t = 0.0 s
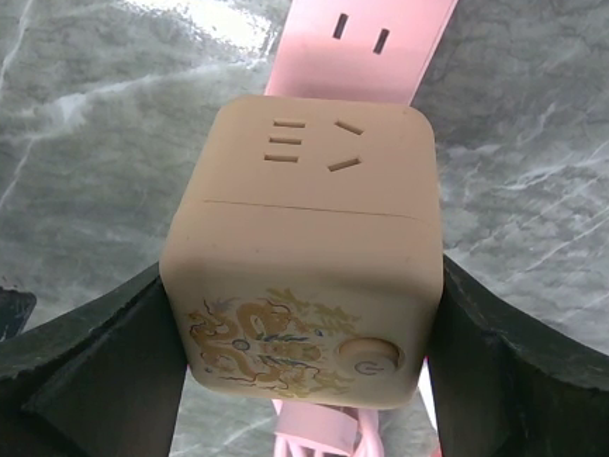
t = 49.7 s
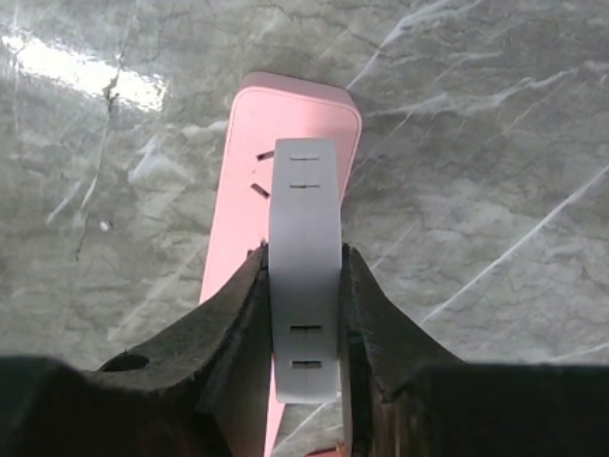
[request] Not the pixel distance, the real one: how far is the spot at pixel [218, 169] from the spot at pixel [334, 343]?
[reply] 5.7 in
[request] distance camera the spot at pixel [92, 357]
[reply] 10.4 in
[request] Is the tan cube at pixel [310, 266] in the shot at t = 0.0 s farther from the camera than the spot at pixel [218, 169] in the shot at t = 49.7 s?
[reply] no
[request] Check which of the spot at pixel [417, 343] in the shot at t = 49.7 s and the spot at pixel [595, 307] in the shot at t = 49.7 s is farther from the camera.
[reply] the spot at pixel [595, 307] in the shot at t = 49.7 s
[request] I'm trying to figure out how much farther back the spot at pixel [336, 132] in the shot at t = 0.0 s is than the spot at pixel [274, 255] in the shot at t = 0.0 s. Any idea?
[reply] 0.9 in
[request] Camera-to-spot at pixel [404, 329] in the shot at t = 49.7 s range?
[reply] 3.6 in
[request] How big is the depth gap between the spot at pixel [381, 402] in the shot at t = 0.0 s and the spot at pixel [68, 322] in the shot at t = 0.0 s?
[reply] 1.4 in
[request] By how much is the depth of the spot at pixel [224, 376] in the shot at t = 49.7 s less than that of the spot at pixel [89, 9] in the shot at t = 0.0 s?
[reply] 4.8 in
